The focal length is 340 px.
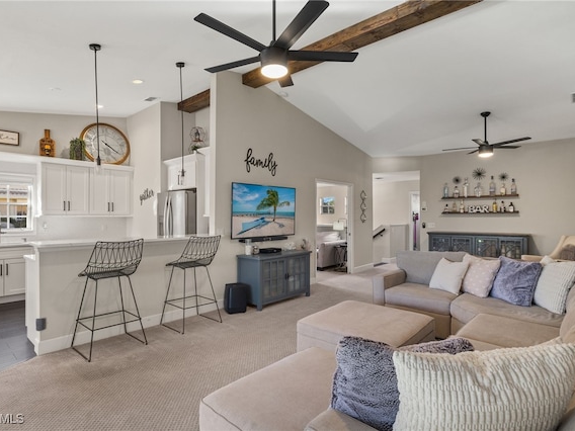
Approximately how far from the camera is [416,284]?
13.7ft

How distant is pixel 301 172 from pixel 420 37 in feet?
9.53

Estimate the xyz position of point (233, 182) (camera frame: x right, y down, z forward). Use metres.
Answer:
(-0.79, -0.48, 4.96)

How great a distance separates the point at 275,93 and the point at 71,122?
3565mm

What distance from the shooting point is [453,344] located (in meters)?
1.32

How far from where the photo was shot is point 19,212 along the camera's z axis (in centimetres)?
550

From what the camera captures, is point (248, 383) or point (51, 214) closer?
point (248, 383)

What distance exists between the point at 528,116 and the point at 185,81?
213 inches

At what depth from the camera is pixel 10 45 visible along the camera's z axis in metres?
3.28

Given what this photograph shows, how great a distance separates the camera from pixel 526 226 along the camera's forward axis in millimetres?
6682

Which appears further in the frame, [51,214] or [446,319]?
[51,214]

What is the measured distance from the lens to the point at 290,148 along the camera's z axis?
19.5 ft

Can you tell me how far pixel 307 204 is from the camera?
6301 millimetres

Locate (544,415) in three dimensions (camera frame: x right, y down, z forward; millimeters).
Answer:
(712, 555, 970)

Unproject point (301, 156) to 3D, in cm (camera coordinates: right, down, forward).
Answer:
(24, -107, 617)

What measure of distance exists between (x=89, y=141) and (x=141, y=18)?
12.0 feet

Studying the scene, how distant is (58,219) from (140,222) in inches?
51.0

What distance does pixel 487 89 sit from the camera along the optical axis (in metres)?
4.80

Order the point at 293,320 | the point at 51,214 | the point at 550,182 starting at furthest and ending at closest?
the point at 550,182, the point at 51,214, the point at 293,320

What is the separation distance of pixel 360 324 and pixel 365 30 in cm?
297

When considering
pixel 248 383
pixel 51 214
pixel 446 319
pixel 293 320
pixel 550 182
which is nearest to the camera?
pixel 248 383

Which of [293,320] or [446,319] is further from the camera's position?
[293,320]

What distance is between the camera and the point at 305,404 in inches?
60.5
